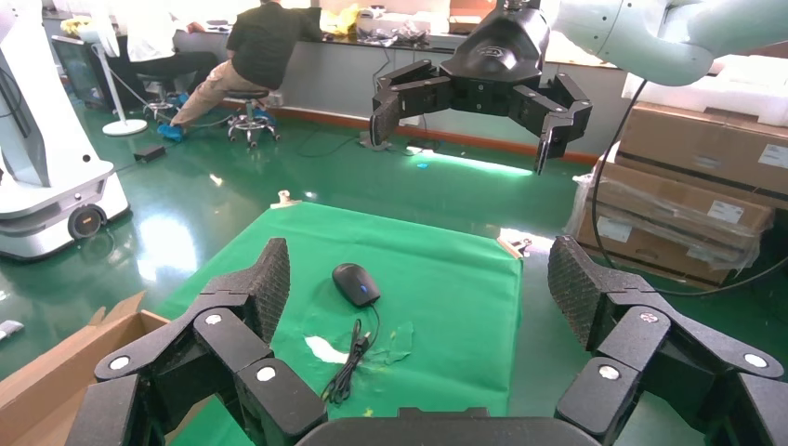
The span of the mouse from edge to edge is 6.0 cm.
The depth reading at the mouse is 72.1 cm.
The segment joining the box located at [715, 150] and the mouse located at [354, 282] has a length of 166.0 cm.
